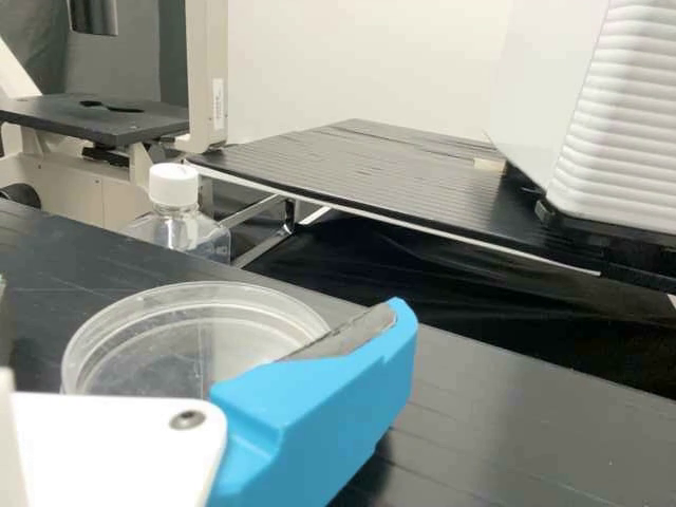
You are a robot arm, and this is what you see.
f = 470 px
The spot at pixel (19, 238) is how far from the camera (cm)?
Along the camera's viewing axis, the spot at pixel (19, 238) is 27.5 cm out.
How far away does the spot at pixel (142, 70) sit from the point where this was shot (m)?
From the lens, the spot at pixel (142, 70) is about 1.253 m away.
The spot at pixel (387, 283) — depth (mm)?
Seen from the camera, the spot at pixel (387, 283) lies at a depth of 718 mm.
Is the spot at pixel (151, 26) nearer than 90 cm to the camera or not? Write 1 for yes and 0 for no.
0
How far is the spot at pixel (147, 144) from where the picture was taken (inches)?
Looking through the camera, the spot at pixel (147, 144) is about 19.4 in away.
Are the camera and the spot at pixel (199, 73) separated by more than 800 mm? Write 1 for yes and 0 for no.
0
